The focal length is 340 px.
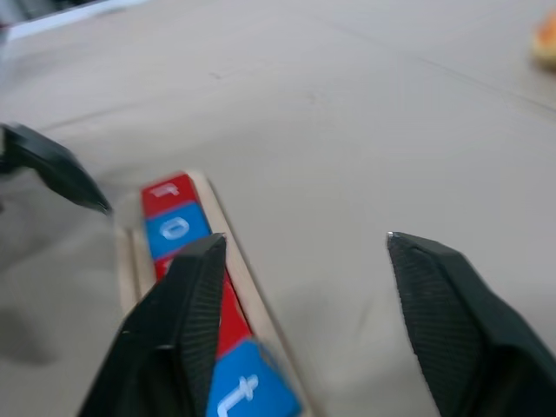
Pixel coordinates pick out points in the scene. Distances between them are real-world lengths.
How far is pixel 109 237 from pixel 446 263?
0.19 metres

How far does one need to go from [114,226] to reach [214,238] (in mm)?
134

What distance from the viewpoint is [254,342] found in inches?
5.18

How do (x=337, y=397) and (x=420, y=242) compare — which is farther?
(x=337, y=397)

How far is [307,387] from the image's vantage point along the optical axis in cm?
12.6

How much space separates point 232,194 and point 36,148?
0.11 metres

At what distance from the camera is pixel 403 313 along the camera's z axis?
0.09 meters

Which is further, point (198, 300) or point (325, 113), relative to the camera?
point (325, 113)

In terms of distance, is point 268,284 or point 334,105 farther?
point 334,105

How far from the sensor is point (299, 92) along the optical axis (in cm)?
28.3

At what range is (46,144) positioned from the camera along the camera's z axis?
18.0 centimetres

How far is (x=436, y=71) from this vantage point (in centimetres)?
26.8

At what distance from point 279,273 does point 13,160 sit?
0.501ft

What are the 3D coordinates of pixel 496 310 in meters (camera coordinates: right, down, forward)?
(0.042, 0.019, 0.064)

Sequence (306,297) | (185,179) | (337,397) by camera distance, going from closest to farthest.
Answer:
(337,397)
(306,297)
(185,179)

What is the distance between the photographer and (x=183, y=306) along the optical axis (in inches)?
2.60

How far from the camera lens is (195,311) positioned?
0.07 meters

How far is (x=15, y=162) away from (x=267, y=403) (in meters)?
0.18

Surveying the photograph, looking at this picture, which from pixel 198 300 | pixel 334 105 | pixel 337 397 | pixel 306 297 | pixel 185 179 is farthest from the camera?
pixel 334 105

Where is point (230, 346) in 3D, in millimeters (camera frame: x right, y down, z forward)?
(-16, 53, 131)

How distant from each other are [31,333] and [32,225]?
86 mm

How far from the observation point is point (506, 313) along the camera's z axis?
0.06m

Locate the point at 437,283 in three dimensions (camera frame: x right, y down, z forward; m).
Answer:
(0.036, 0.016, 0.074)
